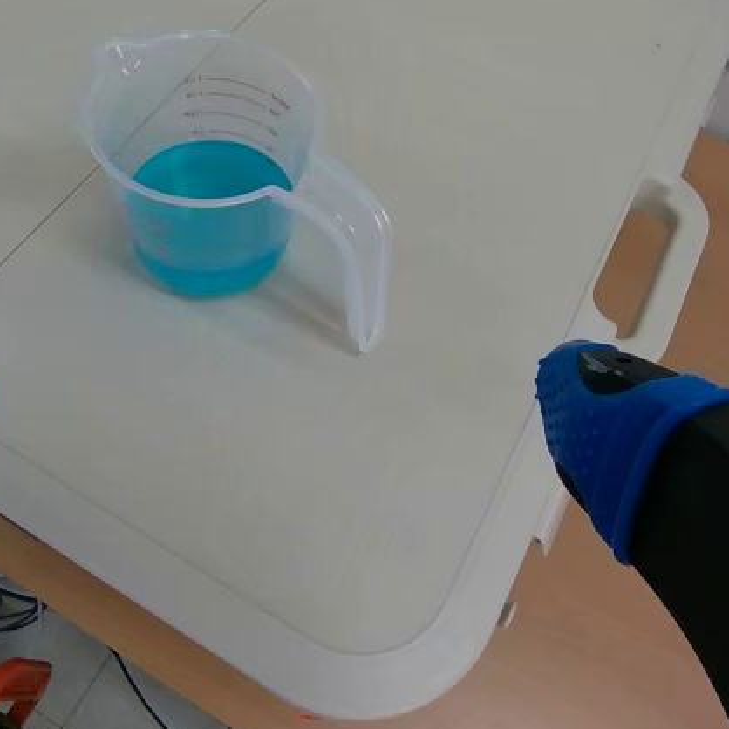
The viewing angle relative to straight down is 27 deg.
